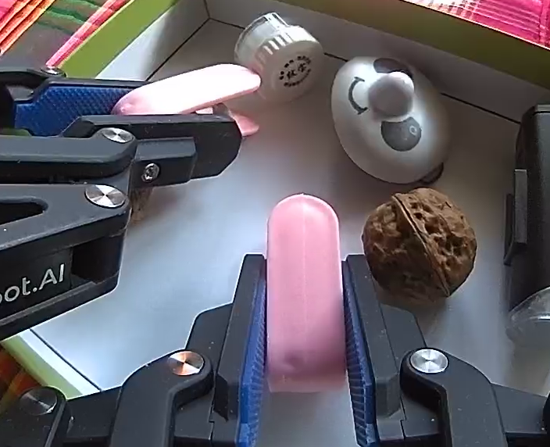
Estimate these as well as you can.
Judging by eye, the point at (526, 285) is eleven centimetres from the camera.
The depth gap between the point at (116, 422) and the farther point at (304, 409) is five centimetres.
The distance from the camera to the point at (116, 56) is sixteen centimetres.
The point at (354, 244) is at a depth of fourteen centimetres.
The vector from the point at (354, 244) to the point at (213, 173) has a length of five centimetres.
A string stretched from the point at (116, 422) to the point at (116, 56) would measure thirteen centimetres.
